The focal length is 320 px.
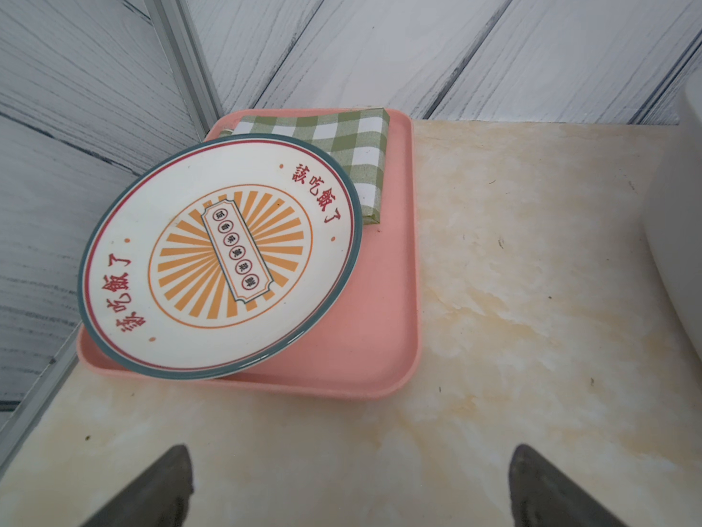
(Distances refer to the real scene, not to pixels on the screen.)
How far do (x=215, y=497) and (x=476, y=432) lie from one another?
0.138m

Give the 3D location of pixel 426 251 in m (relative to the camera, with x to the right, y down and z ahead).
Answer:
(0.058, -0.008, 0.250)

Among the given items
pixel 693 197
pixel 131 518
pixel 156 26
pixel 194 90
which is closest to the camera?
pixel 131 518

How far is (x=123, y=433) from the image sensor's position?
0.570 feet

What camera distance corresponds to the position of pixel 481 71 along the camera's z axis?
35.0 cm

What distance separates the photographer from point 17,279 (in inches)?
9.08

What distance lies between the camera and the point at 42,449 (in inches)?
6.68

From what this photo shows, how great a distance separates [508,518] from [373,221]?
18.9cm

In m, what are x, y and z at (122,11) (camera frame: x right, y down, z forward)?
(-0.220, -0.226, 0.303)

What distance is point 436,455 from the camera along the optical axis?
0.165m

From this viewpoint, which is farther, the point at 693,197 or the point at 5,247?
the point at 5,247

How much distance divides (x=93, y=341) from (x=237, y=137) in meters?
0.188

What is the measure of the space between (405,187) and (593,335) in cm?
16.9

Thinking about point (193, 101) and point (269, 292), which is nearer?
point (269, 292)

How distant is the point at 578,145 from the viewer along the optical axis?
0.331 metres

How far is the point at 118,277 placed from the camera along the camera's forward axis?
22.1cm

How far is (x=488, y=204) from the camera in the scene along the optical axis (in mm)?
281

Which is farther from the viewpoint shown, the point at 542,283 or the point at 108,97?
the point at 108,97

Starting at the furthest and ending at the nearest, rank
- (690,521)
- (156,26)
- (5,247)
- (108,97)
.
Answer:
(156,26)
(108,97)
(5,247)
(690,521)

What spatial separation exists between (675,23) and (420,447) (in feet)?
1.364

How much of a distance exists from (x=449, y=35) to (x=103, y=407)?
1.358 ft

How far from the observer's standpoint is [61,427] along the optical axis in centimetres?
17.6

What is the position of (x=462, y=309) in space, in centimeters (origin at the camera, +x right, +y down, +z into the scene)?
(7.4, 2.9, 21.8)
